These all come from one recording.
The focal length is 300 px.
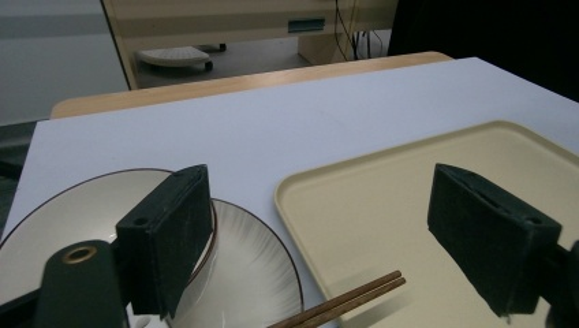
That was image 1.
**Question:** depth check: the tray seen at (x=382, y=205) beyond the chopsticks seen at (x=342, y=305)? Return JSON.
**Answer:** {"estimate": true}

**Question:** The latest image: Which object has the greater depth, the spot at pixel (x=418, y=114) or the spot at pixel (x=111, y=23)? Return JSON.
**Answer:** {"estimate": "spot at pixel (x=111, y=23)"}

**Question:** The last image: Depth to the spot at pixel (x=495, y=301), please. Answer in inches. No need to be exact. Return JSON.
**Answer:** {"estimate_in": 3}

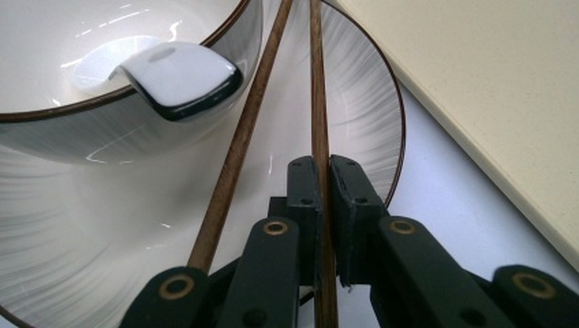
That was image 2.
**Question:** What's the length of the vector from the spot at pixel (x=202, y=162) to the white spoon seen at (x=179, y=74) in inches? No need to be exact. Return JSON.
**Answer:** {"estimate_in": 3}

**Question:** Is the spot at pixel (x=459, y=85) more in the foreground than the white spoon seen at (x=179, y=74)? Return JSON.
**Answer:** {"estimate": false}

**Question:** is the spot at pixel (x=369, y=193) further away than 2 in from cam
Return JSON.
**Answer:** {"estimate": true}

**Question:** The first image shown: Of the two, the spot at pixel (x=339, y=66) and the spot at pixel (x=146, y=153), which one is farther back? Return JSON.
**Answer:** {"estimate": "spot at pixel (x=339, y=66)"}

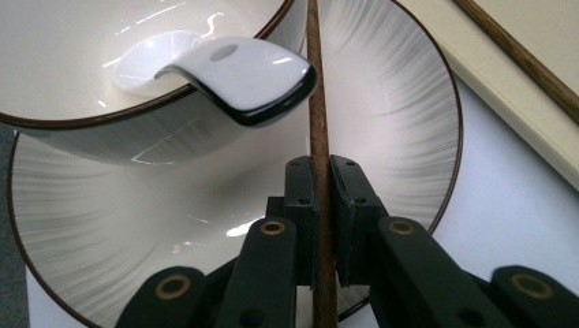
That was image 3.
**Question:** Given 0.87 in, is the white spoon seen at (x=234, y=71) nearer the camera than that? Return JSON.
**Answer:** {"estimate": false}

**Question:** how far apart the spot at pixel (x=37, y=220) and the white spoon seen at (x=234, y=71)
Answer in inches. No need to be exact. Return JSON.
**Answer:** {"estimate_in": 4}

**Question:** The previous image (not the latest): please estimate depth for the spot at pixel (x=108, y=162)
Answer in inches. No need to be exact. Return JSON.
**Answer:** {"estimate_in": 4}

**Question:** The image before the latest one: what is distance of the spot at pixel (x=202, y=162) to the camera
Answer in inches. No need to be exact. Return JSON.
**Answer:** {"estimate_in": 6}

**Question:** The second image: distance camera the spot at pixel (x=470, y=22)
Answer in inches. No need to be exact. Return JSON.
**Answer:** {"estimate_in": 7}

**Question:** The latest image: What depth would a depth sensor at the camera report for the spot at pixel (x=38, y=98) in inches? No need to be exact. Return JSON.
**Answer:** {"estimate_in": 4}

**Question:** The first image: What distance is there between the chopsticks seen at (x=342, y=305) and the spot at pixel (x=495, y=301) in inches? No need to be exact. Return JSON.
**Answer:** {"estimate_in": 5}

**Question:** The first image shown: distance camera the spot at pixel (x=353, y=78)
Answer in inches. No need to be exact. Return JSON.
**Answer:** {"estimate_in": 20}

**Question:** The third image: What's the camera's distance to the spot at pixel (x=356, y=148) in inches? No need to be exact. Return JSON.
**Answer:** {"estimate_in": 5}

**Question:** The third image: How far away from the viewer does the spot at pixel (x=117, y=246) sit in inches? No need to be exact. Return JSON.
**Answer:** {"estimate_in": 5}

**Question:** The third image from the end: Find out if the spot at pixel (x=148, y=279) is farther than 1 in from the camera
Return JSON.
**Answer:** {"estimate": true}

